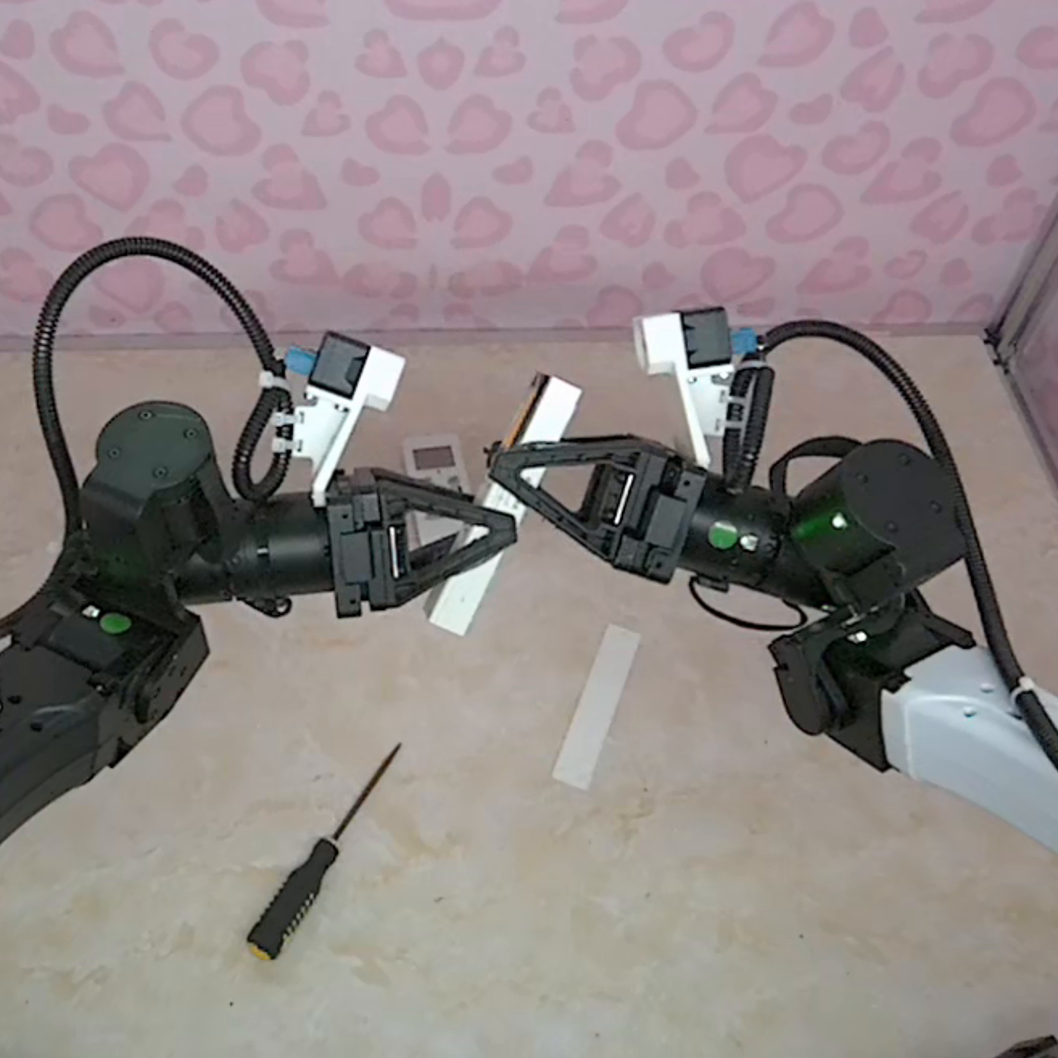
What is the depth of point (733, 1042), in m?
0.813
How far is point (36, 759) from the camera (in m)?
0.537
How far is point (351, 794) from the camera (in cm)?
92.1
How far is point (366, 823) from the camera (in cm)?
90.5
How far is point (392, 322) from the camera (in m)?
1.253
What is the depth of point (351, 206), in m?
1.144
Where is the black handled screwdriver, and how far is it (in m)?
(295, 900), 0.854 m
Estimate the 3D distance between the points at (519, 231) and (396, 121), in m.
0.172
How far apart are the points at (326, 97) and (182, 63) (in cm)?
12.6
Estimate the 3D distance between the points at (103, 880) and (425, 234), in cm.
64.4
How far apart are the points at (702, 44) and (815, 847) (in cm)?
65.4
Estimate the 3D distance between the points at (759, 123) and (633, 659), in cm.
49.3
